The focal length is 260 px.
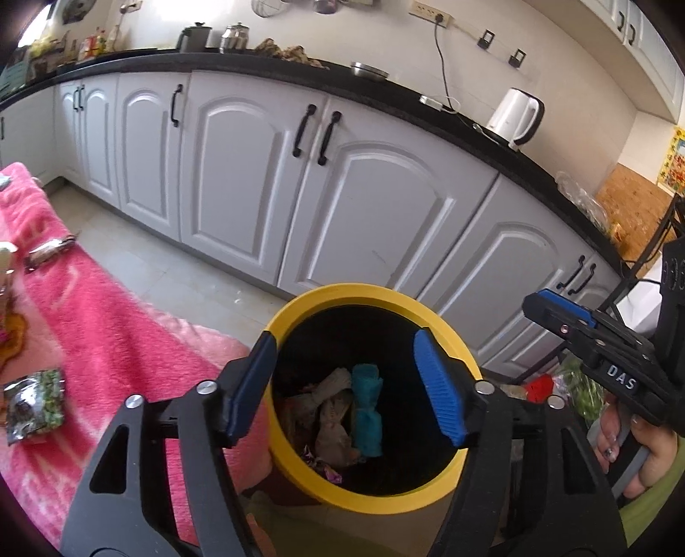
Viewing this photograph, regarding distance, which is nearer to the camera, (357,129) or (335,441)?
(335,441)

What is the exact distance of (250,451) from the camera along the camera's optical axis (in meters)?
0.133

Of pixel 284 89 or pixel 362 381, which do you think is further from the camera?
pixel 284 89

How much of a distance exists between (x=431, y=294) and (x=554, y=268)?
14.55 inches

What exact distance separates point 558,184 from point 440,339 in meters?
0.878

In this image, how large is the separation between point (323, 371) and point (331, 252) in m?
0.353

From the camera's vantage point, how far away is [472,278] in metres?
0.637

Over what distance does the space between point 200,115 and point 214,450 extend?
2.423ft

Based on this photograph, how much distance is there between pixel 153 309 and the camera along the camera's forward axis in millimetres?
181

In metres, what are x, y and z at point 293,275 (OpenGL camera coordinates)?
(-0.147, -0.008, -0.782)

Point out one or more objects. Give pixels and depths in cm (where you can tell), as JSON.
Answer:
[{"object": "crumpled beige paper", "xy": [332, 407], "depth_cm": 41.1}, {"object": "pink blanket", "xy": [129, 326], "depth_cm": 14.4}, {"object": "yellow-rimmed bin", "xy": [343, 296], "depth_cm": 32.2}, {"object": "foil wrapper", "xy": [49, 251]}, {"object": "black counter", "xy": [266, 64], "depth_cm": 41.4}, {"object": "green-and-silver packet", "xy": [34, 407]}]

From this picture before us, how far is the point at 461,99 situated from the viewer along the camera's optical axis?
0.790 metres

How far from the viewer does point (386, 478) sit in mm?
268

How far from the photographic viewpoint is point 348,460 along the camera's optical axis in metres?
0.328

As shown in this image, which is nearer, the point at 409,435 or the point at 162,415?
the point at 162,415

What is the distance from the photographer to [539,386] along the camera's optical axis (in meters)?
0.677

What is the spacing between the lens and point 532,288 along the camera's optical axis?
1.973 feet

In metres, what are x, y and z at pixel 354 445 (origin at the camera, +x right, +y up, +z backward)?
(0.019, -0.284, -0.365)
